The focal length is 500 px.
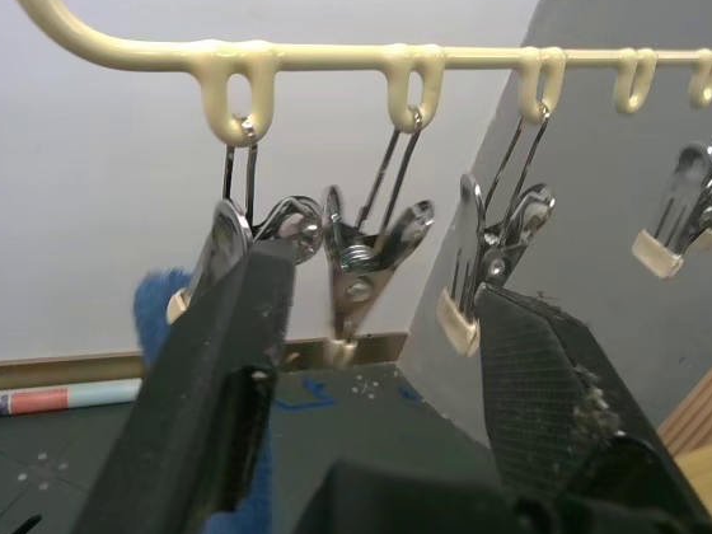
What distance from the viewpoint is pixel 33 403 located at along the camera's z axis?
2.802 feet

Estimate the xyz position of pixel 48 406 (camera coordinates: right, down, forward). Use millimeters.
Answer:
(-531, 240, 866)

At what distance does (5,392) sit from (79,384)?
11.1 centimetres

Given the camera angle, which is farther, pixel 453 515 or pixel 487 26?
pixel 487 26

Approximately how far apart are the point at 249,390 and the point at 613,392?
0.050 m

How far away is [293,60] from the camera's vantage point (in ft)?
0.452

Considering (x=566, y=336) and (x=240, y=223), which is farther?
(x=240, y=223)

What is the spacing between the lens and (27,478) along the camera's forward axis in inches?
30.24

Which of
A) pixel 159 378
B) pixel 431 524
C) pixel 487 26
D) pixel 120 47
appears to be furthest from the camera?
pixel 487 26

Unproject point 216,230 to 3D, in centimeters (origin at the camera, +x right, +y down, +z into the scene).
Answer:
(-4.3, -1.1, 15.6)

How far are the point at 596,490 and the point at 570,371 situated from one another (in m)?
0.016

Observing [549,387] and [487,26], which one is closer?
[549,387]

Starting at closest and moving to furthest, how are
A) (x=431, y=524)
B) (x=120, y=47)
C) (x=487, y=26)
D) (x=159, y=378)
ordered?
(x=431, y=524) → (x=159, y=378) → (x=120, y=47) → (x=487, y=26)

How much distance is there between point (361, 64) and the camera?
14.9 cm

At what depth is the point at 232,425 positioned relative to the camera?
0.066m

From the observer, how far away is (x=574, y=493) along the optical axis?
0.066 m

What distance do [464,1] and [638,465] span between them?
82.4cm

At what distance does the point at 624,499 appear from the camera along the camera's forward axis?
6.4 cm

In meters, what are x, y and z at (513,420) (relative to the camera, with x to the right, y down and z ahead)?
(0.025, 0.024, 0.080)

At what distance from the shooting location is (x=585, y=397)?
0.225 feet

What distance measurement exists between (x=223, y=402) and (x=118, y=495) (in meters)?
0.015

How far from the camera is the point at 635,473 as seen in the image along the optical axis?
0.207 ft

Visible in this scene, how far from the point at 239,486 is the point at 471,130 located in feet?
2.900
